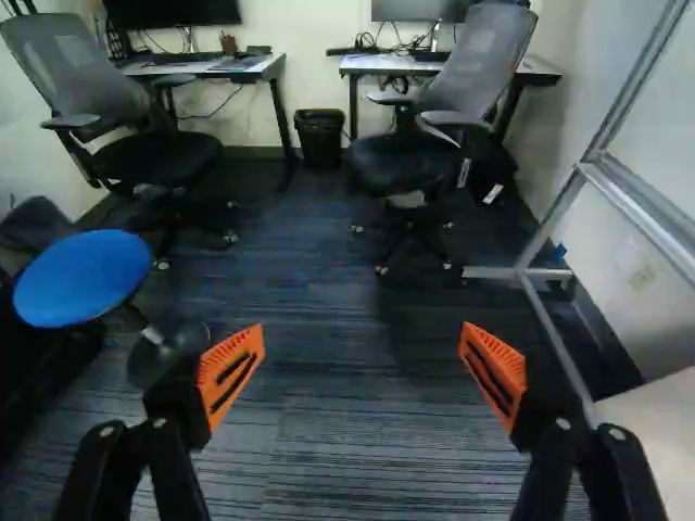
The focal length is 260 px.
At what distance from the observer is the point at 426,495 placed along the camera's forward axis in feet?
2.607

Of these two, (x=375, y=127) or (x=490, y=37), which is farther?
(x=375, y=127)

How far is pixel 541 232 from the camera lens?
1.084m

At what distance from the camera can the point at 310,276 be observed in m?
1.391

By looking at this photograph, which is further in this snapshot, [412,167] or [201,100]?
[201,100]

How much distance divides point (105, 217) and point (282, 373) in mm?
1658

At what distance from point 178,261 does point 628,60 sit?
2311 mm

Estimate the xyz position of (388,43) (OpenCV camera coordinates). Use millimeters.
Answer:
(202, -1524, 1713)

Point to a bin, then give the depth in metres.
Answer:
[320,138], 1.957 metres

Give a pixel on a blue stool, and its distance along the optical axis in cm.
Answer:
(83, 278), 65.8 cm

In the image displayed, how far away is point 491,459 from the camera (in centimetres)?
85.5

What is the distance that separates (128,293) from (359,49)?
1907 millimetres

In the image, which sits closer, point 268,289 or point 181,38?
point 268,289

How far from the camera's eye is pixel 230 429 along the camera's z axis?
911 mm

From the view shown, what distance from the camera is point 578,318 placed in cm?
122.2

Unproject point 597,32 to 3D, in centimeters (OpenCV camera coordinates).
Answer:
(110.9, -111.0, 113.5)

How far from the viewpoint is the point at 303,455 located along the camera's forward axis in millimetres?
864

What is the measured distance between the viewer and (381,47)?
5.672ft

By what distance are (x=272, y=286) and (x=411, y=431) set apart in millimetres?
910
